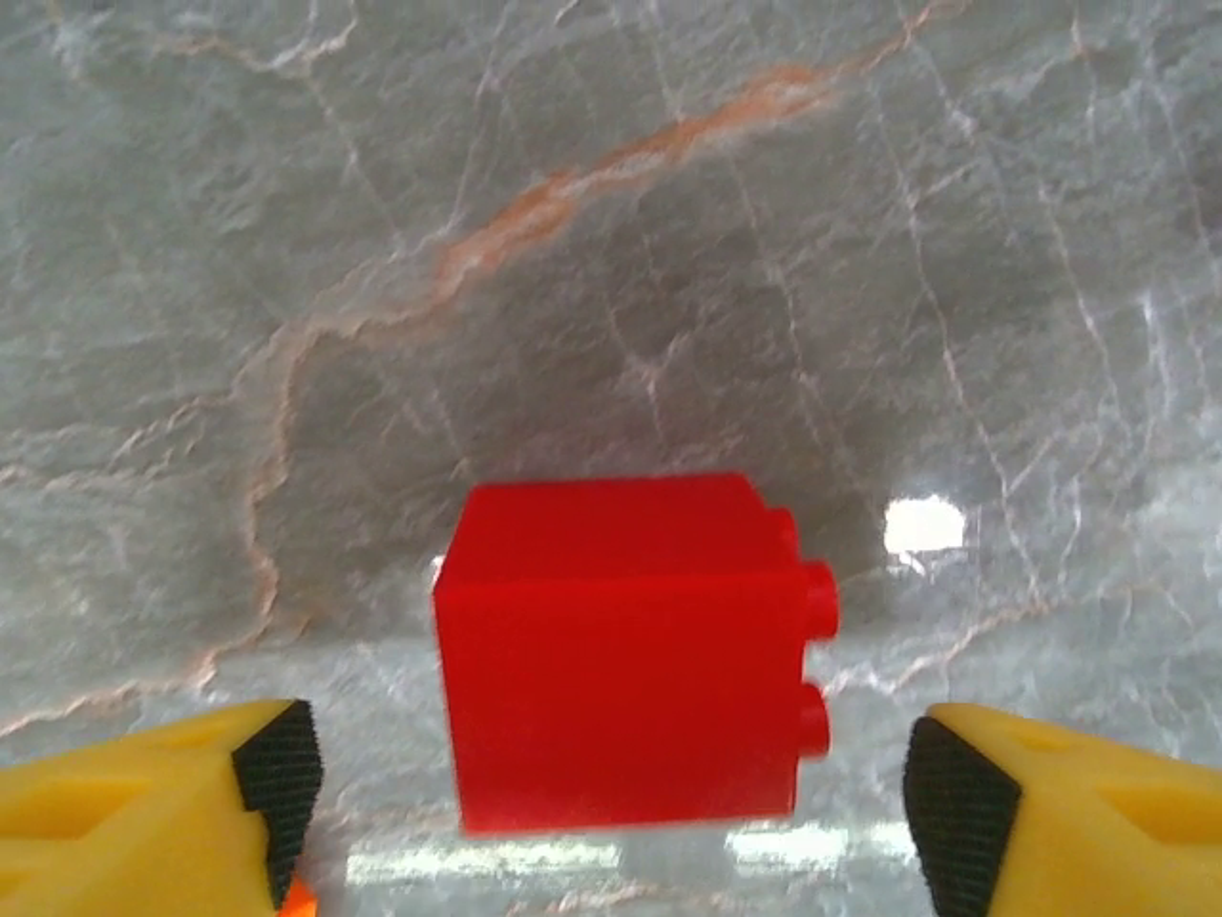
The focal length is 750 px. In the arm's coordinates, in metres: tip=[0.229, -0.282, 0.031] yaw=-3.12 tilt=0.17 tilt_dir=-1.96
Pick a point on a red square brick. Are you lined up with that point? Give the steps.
Red square brick: pixel (621, 650)
Where the gripper would land: (611, 738)
Gap right in the picture ≈ 0.000 m
Gap up in the picture ≈ 0.019 m
Picture right, in the arm's axes = (cos(yaw), sin(yaw)) = (cos(-3.12), sin(-3.12)) = (-1.000, -0.022)
Picture up, in the arm's axes = (-sin(yaw), cos(yaw)) = (0.022, -1.000)
Move = gap right · picture right + gap up · picture up = 0.000 · (-1.000, -0.022) + 0.019 · (0.022, -1.000) = (0.000, -0.019) m
Goal = tip + move = (0.229, -0.282) + (0.000, -0.019) = (0.229, -0.301) m
Distance to move = √(0.000² + (-0.019)²) = 0.019 m
Lined up (within 0.02 m)? 0.019 < 0.02, so yes
